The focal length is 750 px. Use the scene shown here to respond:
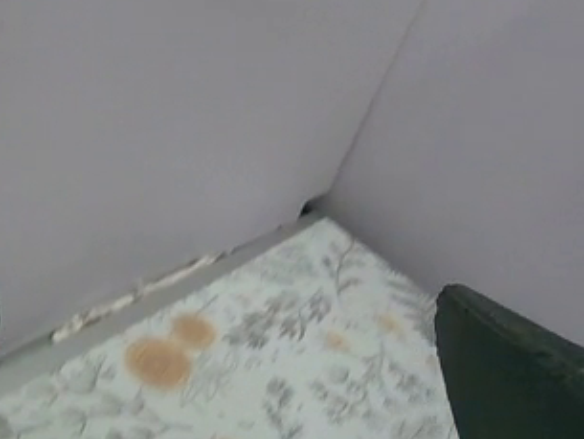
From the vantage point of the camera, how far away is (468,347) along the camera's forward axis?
0.135 metres

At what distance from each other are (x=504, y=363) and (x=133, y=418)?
12.33 inches

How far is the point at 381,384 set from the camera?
50.7 cm

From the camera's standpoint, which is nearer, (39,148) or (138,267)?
(39,148)

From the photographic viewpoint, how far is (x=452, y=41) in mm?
598

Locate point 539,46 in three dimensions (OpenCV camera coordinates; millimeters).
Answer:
(180, -126, 566)

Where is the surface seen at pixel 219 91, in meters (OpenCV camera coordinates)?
(-0.042, -0.073, 0.426)

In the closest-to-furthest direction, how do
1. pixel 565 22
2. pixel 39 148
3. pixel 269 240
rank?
pixel 39 148 → pixel 565 22 → pixel 269 240

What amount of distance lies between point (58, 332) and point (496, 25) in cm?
38.8

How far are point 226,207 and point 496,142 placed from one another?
8.75 inches

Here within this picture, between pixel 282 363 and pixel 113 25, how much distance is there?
0.250 metres

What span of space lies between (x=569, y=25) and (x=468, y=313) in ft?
1.560

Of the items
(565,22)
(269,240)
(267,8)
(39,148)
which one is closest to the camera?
(39,148)

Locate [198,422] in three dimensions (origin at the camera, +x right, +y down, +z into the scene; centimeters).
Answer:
(-5.2, 11.2, 41.4)

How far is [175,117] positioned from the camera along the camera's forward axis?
40.5cm

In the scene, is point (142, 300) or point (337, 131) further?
point (337, 131)

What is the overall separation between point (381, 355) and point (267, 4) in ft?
0.838

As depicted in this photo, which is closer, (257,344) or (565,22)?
(257,344)

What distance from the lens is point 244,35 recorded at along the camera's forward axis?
0.412m

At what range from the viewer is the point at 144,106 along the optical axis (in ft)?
1.225

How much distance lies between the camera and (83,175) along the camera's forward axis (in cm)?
36.4

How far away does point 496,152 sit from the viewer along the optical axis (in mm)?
602

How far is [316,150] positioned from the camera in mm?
609
